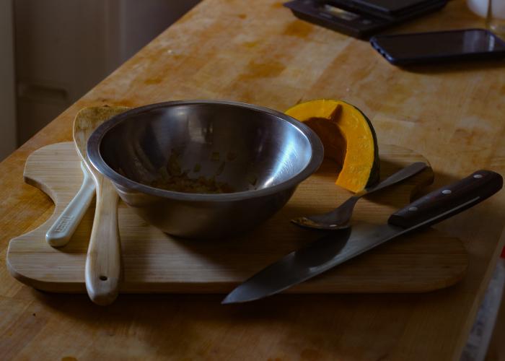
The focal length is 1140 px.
How long does the stainless steel mixing bowl located at x=206, y=152 measure from end to end, in centimeters?
22.2
What's the real length of the wooden cutting board located at x=245, y=250, longest dimension, in centimeters?
40.3
Do you know how wide the kabocha squash wedge located at x=343, y=139 is, in centimeters?
5.7
Estimate the physical length of the bowl rim located at x=201, y=197 from the picture. Use centimeters.
20.8
depth of the wooden spoon located at x=104, y=214
Use centimeters.
103.7
